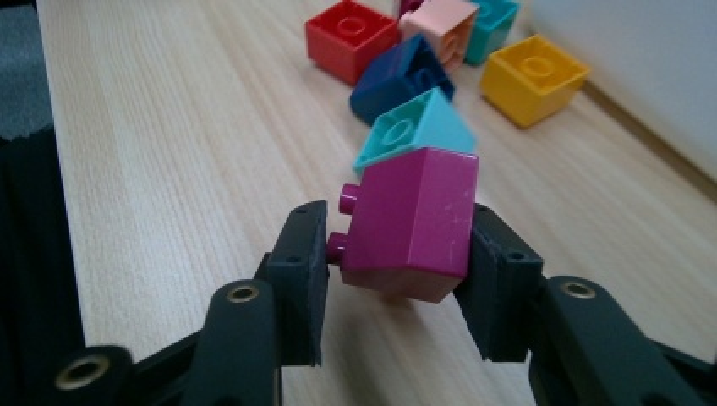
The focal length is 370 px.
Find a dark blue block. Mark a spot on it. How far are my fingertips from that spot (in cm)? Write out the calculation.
Where the fingertips would meet: at (387, 224), depth ≈ 11.2 cm
Dark blue block: at (398, 78), depth ≈ 14.4 cm
Forward = object depth - fingertip depth = 14.4 - 11.2 = 3.2 cm
Right of the fingertips ≈ 0.7 cm
Down from the fingertips ≈ -5.5 cm
Distance = √(forward² + right² + down²) = √(3.2² + 0.7² + (-5.5)²) = 6.4 cm
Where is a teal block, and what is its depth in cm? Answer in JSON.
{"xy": [415, 129], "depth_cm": 13.2}
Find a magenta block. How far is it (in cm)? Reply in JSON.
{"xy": [415, 222], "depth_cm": 8.1}
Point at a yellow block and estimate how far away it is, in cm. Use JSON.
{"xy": [533, 76], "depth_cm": 15.8}
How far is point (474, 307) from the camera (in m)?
0.08
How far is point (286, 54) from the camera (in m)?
0.19
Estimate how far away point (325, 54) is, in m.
0.17
